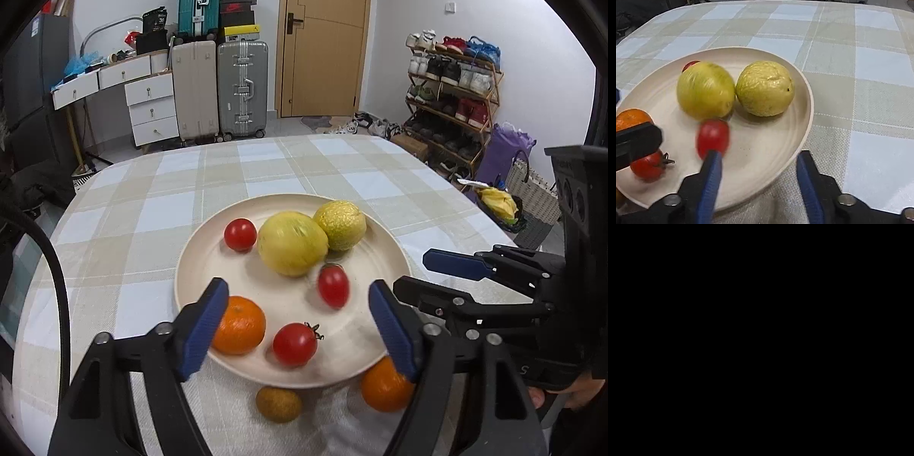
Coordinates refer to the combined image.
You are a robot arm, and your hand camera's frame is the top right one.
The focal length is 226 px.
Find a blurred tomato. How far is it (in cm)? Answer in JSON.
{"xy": [712, 138], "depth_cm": 18.1}
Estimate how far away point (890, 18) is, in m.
0.377
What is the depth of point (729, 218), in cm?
15.6
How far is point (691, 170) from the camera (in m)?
0.189
